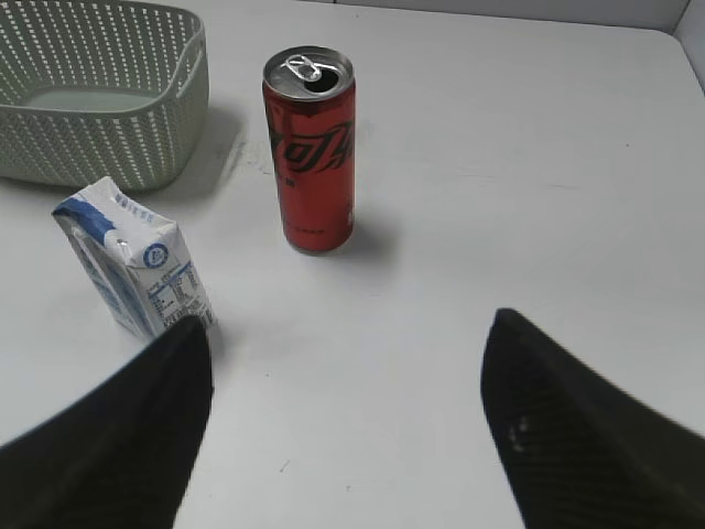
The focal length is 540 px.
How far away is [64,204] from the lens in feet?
0.954

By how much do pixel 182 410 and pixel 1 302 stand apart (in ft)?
1.134

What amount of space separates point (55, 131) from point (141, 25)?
155mm

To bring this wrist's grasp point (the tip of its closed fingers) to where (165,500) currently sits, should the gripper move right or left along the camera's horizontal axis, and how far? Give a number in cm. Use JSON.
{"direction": "left", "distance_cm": 3.2}

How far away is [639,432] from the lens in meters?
0.074

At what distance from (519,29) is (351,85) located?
0.390 metres

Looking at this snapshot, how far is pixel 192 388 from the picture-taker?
0.106 meters

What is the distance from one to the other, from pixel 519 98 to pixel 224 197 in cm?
30.0

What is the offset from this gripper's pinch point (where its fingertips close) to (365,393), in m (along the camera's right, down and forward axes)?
(0.007, 0.067, 0.213)

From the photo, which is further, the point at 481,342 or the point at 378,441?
the point at 481,342

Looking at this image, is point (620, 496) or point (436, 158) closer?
point (620, 496)

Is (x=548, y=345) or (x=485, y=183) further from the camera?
(x=485, y=183)

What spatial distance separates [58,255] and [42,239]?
0.075ft

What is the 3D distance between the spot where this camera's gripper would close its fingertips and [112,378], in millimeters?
50

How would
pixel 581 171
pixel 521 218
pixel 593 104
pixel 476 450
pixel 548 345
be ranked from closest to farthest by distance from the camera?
1. pixel 548 345
2. pixel 476 450
3. pixel 521 218
4. pixel 581 171
5. pixel 593 104

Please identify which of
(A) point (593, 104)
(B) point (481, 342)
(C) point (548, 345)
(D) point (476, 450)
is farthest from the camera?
(A) point (593, 104)

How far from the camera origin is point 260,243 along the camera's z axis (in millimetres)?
411

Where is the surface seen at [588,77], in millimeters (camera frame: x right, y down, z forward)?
(237, -169, 552)

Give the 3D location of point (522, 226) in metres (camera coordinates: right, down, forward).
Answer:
(0.131, -0.014, 0.423)

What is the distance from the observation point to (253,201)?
439mm

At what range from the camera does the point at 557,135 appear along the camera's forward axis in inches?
19.45

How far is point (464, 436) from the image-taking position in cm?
31.7

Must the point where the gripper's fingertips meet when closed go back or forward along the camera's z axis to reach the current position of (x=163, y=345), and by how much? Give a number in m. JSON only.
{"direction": "back", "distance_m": 0.020}

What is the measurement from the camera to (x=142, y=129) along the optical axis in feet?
1.227

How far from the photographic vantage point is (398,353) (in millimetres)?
352

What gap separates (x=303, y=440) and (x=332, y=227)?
0.144 m

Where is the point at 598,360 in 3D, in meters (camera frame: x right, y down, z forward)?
(0.156, 0.075, 0.349)
